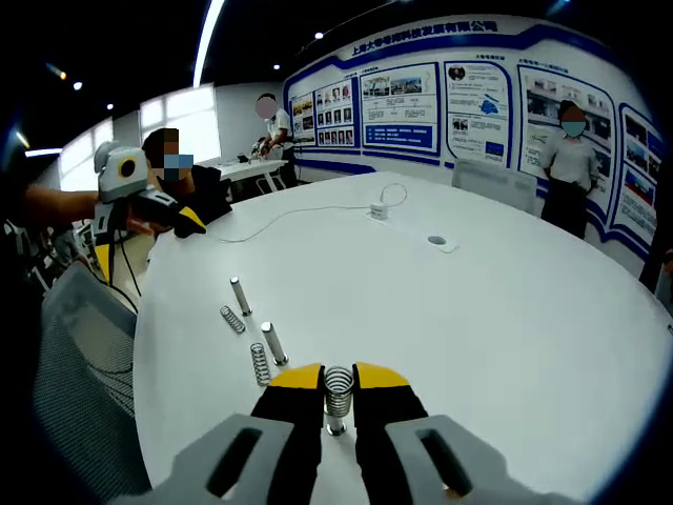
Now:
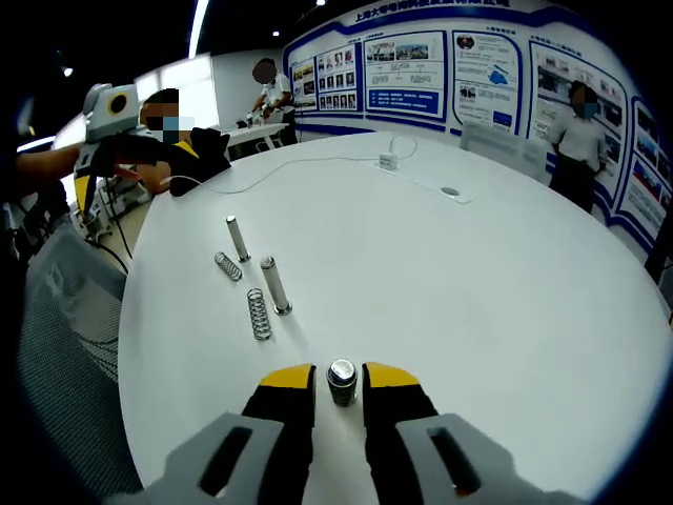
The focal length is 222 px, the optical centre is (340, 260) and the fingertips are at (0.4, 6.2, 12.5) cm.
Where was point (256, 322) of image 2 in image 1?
[258, 371]
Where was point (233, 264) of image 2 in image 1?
[238, 319]
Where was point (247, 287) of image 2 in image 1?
[250, 340]
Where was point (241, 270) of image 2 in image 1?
[244, 324]
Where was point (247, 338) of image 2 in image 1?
[250, 383]
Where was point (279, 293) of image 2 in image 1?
[277, 348]
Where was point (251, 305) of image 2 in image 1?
[254, 357]
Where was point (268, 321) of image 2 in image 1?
[268, 371]
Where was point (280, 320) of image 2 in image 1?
[278, 369]
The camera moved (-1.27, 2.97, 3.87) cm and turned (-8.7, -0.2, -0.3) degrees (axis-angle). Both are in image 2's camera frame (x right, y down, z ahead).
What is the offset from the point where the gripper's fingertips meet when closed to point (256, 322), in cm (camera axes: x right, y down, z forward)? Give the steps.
Same point in image 1: (258, 371)
Lens distortion: too large to triangulate
Depth ~ 17.8 cm
Right of the camera ~ -7.3 cm
Down from the camera ~ 5.4 cm
Offset = (right, down, depth) - fingertips = (-7.3, 5.4, 17.8) - (0.4, 6.2, 12.5) = (-7.7, -0.8, 5.3) cm
Would the fingertips close on that exact spot? no
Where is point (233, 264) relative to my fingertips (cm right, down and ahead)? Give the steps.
Same point in image 1: (238, 319)
Lens distortion: too large to triangulate
Depth ~ 23.4 cm
Right of the camera ~ -12.2 cm
Down from the camera ~ 0.5 cm
Offset = (right, down, depth) - fingertips = (-12.2, 0.5, 23.4) - (0.4, 6.2, 12.5) = (-12.6, -5.7, 10.9) cm
Would the fingertips close on that exact spot? no
